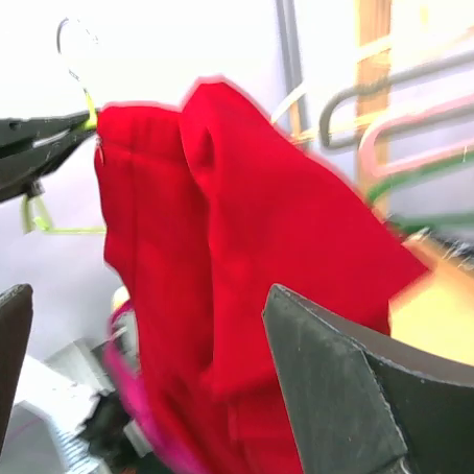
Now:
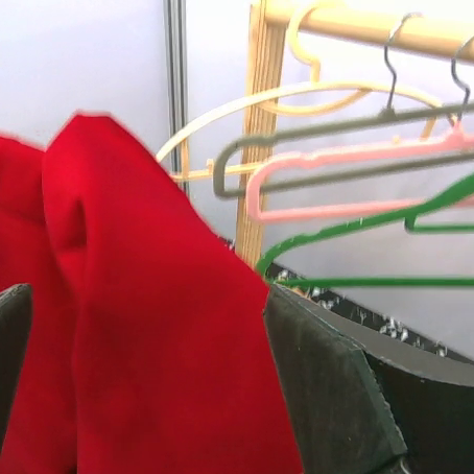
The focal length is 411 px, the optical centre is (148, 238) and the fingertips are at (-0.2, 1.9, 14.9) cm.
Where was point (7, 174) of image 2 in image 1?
[154, 131]
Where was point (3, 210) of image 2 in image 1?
[154, 156]
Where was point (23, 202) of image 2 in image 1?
[167, 148]
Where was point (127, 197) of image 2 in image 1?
[237, 137]
